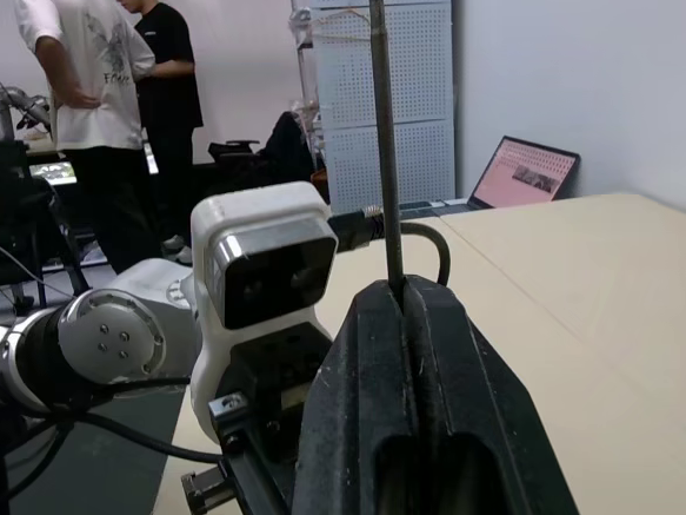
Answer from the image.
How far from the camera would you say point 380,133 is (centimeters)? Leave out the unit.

9.1

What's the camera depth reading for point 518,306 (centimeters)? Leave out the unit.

50.5

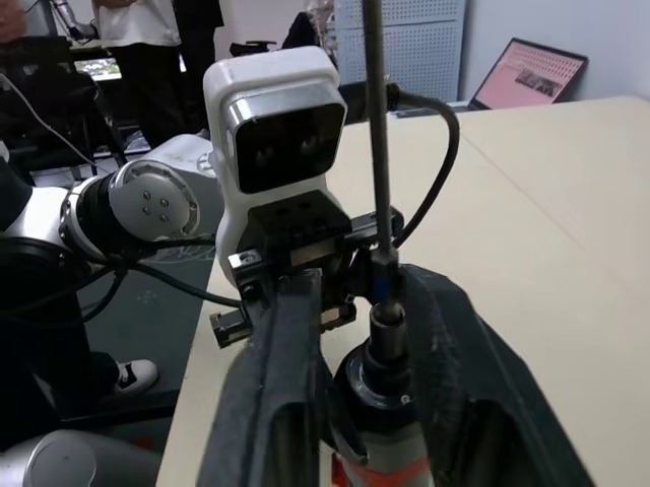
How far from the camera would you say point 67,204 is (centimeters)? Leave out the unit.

26.7

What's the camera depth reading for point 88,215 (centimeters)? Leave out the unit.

25.9

